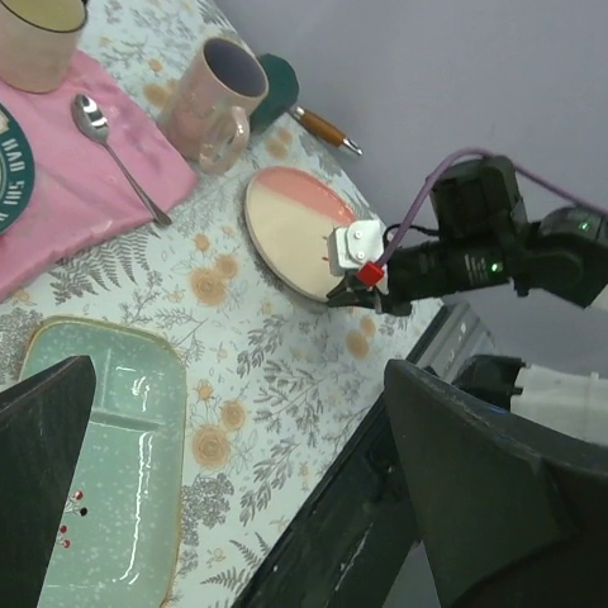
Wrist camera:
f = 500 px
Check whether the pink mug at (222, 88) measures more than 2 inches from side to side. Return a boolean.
True

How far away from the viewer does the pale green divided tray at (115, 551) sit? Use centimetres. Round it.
~36 centimetres

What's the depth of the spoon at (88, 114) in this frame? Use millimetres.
~524 millimetres

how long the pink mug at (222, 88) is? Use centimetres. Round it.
~14 centimetres

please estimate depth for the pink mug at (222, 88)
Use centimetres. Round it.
~51 centimetres

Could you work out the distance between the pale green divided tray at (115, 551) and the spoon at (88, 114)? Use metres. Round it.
~0.42 metres

